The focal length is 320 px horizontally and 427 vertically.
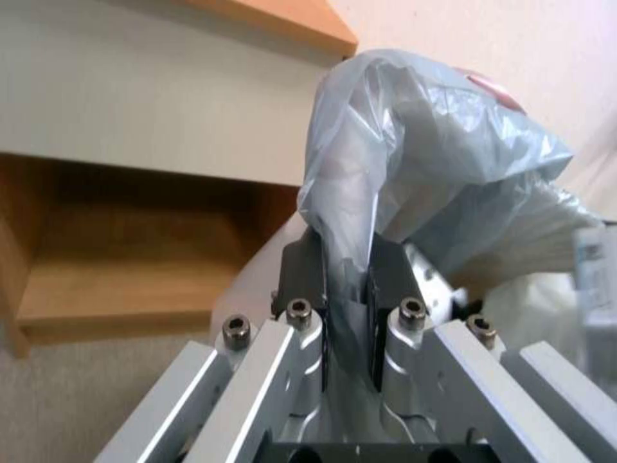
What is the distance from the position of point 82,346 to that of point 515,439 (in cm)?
59.9

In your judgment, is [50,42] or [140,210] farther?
[140,210]

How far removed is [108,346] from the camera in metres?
0.51

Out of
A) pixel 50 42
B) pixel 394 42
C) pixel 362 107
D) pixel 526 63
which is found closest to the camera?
pixel 362 107

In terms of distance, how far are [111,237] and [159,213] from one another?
3.73 inches

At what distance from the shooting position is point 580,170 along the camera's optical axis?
126.8 cm

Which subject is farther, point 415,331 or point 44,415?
point 44,415

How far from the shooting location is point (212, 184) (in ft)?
2.39

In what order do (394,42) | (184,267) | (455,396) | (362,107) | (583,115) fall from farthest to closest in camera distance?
(583,115) > (394,42) > (184,267) > (362,107) > (455,396)

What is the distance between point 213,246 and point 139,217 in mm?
144

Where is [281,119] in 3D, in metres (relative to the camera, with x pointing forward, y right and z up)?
(0.373, -0.032, 0.099)

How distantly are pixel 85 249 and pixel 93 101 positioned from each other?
291 millimetres

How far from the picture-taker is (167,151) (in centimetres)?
35.4

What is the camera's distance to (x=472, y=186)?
15.8 cm

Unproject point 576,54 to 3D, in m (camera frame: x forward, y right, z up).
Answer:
(0.966, 0.835, 0.411)

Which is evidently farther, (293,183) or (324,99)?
(293,183)

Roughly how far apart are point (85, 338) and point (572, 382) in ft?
1.95

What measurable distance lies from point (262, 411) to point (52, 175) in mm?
654

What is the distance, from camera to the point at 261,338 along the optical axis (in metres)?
0.08

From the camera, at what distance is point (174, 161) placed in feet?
1.19

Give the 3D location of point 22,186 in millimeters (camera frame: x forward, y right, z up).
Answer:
(425, -391, 45)

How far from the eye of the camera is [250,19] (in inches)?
11.64

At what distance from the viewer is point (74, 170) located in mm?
611
